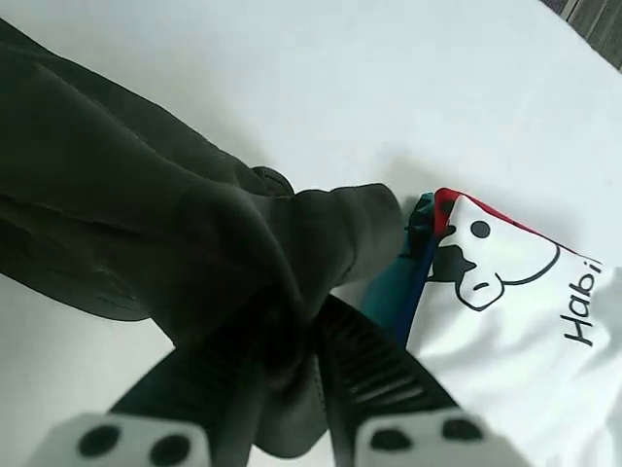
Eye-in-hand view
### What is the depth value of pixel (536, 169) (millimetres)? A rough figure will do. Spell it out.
three hundred thirty-seven millimetres

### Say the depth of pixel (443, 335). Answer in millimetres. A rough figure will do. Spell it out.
two hundred thirty-one millimetres

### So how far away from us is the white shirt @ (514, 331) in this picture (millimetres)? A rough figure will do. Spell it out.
two hundred thirty-six millimetres

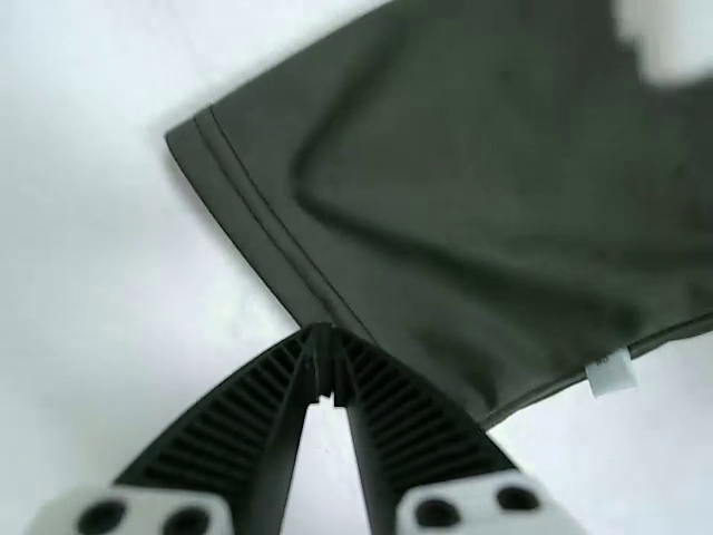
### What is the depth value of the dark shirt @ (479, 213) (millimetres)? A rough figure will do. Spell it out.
one hundred eighty-five millimetres

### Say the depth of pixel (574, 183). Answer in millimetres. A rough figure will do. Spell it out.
one hundred seventy-nine millimetres

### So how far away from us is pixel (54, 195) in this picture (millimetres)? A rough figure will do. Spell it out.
one hundred ninety-three millimetres

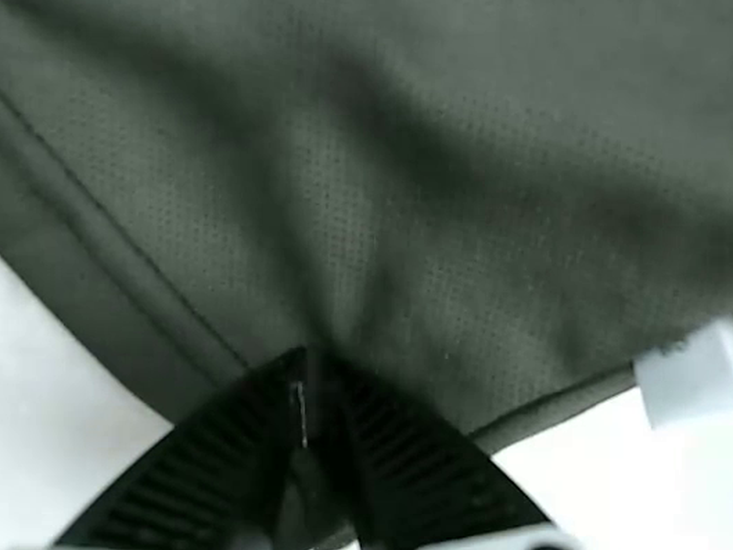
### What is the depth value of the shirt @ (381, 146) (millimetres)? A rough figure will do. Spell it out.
one hundred fourteen millimetres

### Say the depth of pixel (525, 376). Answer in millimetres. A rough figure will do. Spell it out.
one hundred eighteen millimetres

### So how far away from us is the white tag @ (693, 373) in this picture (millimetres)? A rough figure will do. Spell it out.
one hundred eighteen millimetres

